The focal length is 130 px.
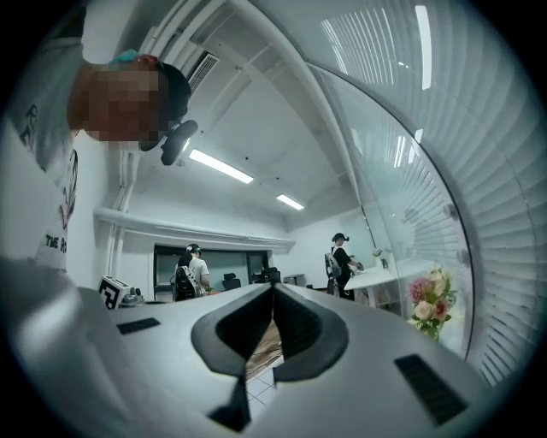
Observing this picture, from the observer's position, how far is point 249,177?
2.40 metres

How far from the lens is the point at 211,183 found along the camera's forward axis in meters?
3.09

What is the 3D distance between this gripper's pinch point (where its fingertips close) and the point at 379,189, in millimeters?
1143

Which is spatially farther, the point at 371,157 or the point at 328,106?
the point at 328,106

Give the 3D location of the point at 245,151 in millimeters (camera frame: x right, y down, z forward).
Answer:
(-647, -1450, 2527)

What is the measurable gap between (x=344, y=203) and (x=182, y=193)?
4.99m

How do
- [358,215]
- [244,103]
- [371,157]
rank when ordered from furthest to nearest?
[358,215] → [244,103] → [371,157]

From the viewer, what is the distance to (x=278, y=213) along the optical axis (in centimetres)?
555.3

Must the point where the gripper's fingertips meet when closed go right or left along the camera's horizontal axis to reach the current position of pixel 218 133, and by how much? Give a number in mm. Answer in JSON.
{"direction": "left", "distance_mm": 1054}

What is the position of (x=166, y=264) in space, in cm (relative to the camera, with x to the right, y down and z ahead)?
(-246.8, 101.4, 229.0)

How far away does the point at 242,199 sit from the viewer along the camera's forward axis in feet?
13.26

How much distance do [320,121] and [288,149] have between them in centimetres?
88.8

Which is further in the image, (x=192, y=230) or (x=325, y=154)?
(x=325, y=154)

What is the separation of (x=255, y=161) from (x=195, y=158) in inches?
55.88

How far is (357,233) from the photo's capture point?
381.4 cm

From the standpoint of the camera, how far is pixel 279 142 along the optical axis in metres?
2.44

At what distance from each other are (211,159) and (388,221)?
2405mm

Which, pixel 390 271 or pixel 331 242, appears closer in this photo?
pixel 390 271

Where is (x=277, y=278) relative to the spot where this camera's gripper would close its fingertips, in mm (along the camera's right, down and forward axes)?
(51, 1894, 3938)

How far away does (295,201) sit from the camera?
3662 mm

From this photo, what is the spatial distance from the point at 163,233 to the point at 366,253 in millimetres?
5395

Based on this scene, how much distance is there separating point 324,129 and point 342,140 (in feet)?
4.11

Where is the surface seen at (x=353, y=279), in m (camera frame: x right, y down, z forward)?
(1.183, 0.912, 1.694)

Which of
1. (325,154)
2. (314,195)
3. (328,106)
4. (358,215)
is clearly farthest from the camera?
(314,195)

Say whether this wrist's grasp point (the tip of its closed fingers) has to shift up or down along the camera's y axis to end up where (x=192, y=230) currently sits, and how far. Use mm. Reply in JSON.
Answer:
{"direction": "down", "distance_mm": 164}

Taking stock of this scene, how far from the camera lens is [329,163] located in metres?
3.21

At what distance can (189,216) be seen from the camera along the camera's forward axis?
270.6cm
